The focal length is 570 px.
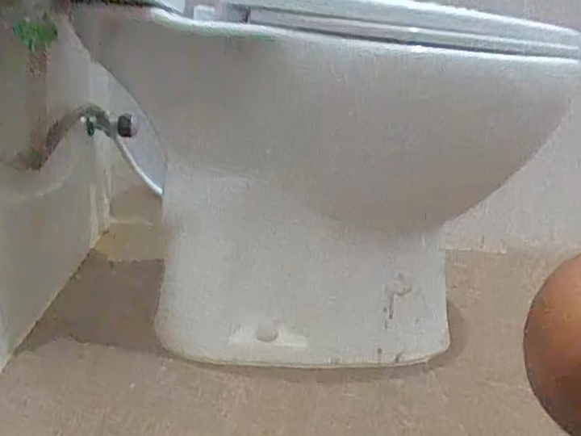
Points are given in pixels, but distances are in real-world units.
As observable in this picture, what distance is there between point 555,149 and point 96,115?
2.284ft

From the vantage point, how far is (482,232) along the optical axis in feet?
2.591

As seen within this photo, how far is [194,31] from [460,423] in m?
0.498

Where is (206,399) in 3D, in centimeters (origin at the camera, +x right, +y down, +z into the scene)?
(-8.9, 19.2, 60.5)

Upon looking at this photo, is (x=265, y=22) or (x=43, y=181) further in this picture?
(x=43, y=181)

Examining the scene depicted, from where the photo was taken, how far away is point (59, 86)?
91.6cm

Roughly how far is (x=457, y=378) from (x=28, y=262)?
664 mm

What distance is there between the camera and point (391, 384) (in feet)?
2.139

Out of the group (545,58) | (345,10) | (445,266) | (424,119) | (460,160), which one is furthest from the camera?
(445,266)

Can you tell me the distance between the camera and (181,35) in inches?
23.74

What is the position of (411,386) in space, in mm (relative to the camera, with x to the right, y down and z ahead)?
(140, 195, 662)

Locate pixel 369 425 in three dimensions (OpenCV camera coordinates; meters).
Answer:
(0.082, 0.213, 0.590)

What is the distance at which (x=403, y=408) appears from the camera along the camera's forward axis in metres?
0.619

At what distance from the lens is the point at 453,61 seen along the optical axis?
0.553 metres

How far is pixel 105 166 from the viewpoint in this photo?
101.2 centimetres

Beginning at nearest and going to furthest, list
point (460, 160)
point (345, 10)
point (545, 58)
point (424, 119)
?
point (345, 10) → point (545, 58) → point (424, 119) → point (460, 160)

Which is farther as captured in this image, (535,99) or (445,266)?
(445,266)

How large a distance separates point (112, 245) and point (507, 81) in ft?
2.351

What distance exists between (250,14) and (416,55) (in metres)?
0.169

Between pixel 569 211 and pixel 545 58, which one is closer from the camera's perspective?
pixel 545 58

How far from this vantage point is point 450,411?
62.8 cm

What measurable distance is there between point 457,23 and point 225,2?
0.231 meters

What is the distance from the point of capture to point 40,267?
91.9 centimetres
